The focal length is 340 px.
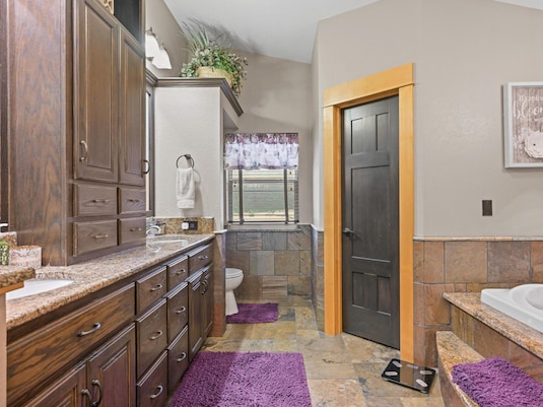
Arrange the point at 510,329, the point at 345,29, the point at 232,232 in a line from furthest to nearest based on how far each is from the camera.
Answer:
1. the point at 232,232
2. the point at 345,29
3. the point at 510,329

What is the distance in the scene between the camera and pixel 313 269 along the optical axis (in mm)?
3748

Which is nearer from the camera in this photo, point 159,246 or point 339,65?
point 159,246

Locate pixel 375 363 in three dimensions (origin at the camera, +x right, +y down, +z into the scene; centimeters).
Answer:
(75, 116, 242)

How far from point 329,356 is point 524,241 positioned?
1632 mm

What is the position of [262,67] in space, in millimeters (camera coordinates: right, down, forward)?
(-104, -1650, 4057)

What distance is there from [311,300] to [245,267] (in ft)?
2.81

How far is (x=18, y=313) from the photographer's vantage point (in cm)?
91

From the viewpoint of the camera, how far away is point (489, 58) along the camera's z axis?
2.30 metres

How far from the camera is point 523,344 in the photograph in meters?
1.53

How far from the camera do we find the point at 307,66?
4008 mm

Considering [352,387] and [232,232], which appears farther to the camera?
[232,232]

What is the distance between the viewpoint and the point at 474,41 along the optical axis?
231 cm

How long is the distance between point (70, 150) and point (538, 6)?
307 centimetres

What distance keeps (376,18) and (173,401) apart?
119 inches

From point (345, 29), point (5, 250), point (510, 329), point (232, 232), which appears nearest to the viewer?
point (5, 250)

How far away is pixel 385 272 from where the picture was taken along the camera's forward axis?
2.66 m

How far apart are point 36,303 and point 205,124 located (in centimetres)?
227

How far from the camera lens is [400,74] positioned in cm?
243

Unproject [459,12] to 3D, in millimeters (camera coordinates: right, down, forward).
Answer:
(1349, -1370, 2319)

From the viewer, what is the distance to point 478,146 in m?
2.31

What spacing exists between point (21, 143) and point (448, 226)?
253 cm
